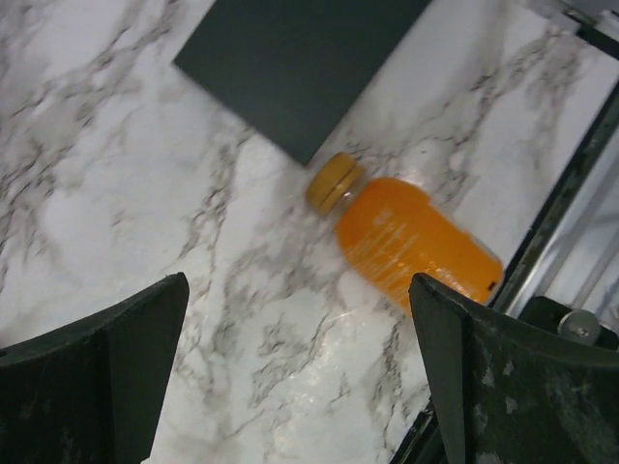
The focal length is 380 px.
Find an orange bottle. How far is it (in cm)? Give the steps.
Position in the image: (394, 236)
Endpoints: (365, 277), (432, 204)
Span in pixels = √((432 − 365)² + (277 − 204)²) = 99 px
Physical span ≈ 5.6 cm
Distance from the camera = focal length × physical span / span in pixels = 380 × 5.6 / 99 = 21.5 cm
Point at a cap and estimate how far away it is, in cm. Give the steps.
Position in the image: (340, 171)
Endpoints: (311, 204), (353, 158)
Span in pixels = √((353 − 311)² + (204 − 158)²) = 62 px
Physical span ≈ 3.8 cm
Distance from the camera = focal length × physical span / span in pixels = 380 × 3.8 / 62 = 23.3 cm
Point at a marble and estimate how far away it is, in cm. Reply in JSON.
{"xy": [133, 183], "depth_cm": 25.4}
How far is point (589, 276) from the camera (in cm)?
26.8
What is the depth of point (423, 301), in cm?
13.5
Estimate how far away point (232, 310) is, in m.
0.267
